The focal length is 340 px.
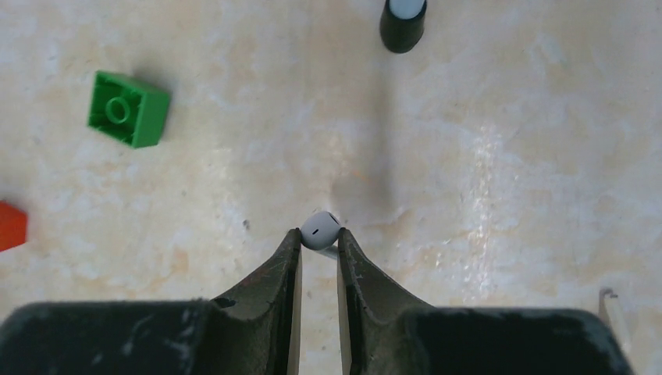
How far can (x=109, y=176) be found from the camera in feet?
0.713

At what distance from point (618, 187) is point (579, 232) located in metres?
0.026

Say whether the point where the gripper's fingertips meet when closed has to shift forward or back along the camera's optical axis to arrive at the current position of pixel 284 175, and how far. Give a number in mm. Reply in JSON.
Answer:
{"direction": "forward", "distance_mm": 42}

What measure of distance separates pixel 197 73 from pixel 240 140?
0.044 meters

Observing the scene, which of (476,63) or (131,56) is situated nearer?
(476,63)

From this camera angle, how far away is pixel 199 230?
0.693 ft

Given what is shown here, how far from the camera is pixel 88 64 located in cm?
20.3

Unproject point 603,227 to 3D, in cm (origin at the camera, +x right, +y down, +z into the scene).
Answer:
(13.2, 1.8, 16.1)

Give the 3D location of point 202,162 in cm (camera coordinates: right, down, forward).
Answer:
(-7.6, -1.6, 20.0)

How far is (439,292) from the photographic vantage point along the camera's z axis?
0.187 m

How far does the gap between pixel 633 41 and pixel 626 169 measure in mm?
55

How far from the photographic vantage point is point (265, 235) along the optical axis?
7.96 inches

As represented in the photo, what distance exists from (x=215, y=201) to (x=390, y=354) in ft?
0.581

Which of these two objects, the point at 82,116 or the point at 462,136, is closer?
the point at 462,136

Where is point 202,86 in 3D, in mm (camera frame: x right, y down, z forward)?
(-73, -58, 190)

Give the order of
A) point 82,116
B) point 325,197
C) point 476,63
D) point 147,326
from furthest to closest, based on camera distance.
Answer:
point 82,116
point 325,197
point 476,63
point 147,326

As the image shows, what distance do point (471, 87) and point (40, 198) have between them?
286 millimetres

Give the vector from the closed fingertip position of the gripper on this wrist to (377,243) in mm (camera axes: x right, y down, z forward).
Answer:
(30, 9, 39)

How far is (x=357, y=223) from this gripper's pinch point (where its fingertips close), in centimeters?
4.3

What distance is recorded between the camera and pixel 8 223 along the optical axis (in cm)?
22.8

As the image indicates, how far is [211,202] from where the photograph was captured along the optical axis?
20.5cm

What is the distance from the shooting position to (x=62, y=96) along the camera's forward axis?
0.212m

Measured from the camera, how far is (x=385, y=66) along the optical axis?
0.167m

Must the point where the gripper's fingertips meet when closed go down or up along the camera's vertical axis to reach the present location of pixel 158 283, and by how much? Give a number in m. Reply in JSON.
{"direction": "down", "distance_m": 0.044}

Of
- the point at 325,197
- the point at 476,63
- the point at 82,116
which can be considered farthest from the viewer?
the point at 82,116

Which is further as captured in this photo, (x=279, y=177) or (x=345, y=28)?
(x=279, y=177)

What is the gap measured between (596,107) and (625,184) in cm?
3.9
